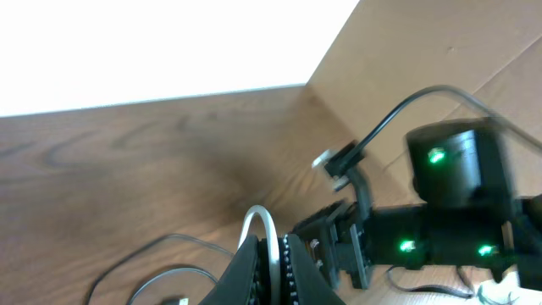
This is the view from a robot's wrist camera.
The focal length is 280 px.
Is the spot at (88, 196) further away from the camera than the spot at (165, 20)? Answer: no
how far away is the spot at (460, 222) from the spot at (165, 20)
(Unit: cm) A rough figure will do. Answer: 52
What's the camera's distance to the spot at (460, 222)? (Unit: cm) A rough figure will do. Answer: 23
Estimate how far from the lens the spot at (192, 246) is. (Unit: cm) A rough figure will do. Answer: 45
Compute the depth of the spot at (180, 99) in camera coordinates. (Unit: cm) A rough figure will do. Answer: 66
What's the distance from my viewpoint to the spot at (210, 202)? (Unit: cm) A rough figure will do. Answer: 52
Please tell me the depth of the spot at (41, 78) as seen from the camera. (Unit: cm) A rough figure will do. Answer: 43
Say how far the spot at (210, 202) is from the spot at (41, 78). (Unit: cm) A rough figure will do. Answer: 34
